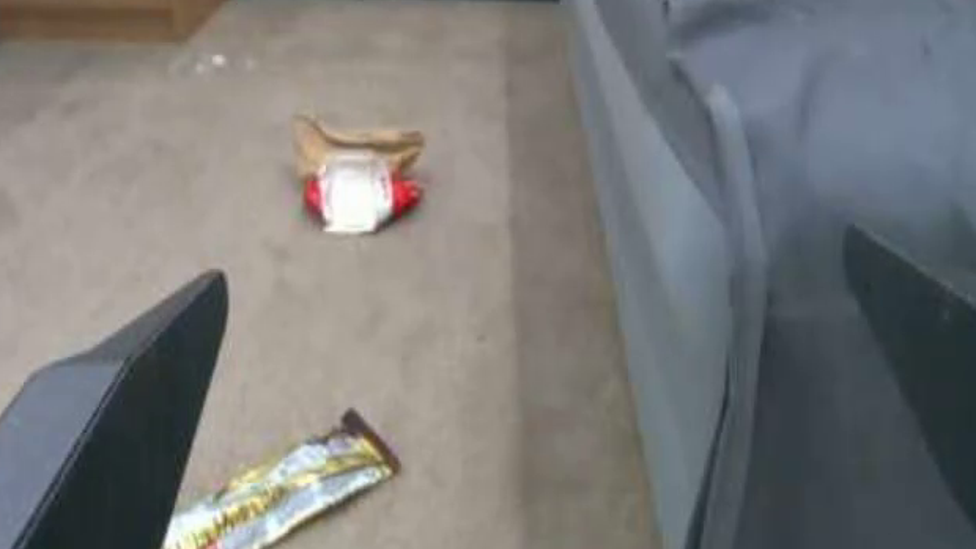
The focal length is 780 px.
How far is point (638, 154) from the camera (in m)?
0.61
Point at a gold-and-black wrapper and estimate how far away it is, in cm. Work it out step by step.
Location: (268, 504)
Endpoints: (242, 470), (283, 538)
Apparent size = sqrt((283 - 242)^2 + (538 - 470)^2) = 79 px
Actual size: about 6.7 cm
Depth = focal length * actual size / apparent size = 780 * 6.7 / 79 = 66.2 cm
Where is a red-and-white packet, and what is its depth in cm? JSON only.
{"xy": [358, 195], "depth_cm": 102.1}
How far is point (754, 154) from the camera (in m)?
0.40
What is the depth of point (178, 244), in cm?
98.2
